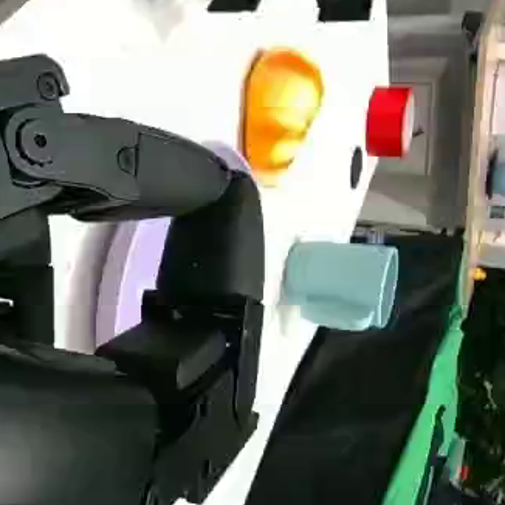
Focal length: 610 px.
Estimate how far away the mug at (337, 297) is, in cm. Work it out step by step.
Real size ≈ 8.2 cm
Edge pixels: (335, 329), (342, 244)
Size in pixels = sqrt((342 - 335)^2 + (329 - 244)^2) = 85 px
Distance from the camera = focal length * real size / size in pixels = 610 * 8.2 / 85 = 58.8 cm
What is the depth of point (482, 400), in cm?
422.7
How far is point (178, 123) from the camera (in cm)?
37.4
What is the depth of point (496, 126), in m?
2.027
